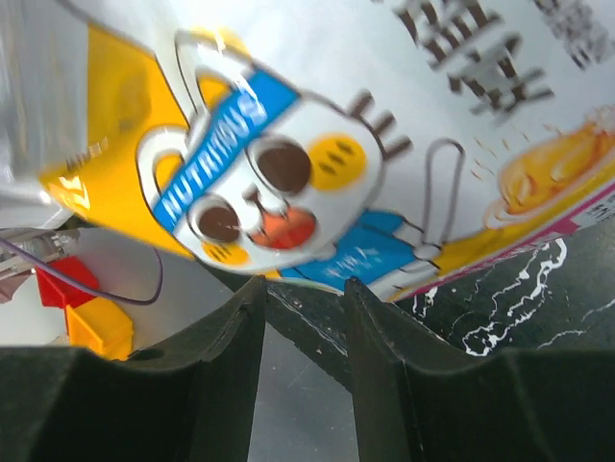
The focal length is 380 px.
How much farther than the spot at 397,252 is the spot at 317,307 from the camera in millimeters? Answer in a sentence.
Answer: The spot at 317,307 is 288 mm farther back.
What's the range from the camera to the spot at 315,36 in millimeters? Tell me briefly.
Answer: Roughly 120 mm from the viewpoint.
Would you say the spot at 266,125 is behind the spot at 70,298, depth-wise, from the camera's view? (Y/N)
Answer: N
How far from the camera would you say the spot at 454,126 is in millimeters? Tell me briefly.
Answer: Approximately 129 mm.
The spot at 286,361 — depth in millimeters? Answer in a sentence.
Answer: It's roughly 523 mm from the lens.
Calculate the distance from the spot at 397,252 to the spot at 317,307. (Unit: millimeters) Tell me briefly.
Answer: Roughly 300 mm.
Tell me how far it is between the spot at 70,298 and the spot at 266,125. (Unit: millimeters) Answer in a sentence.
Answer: They're about 837 mm apart.
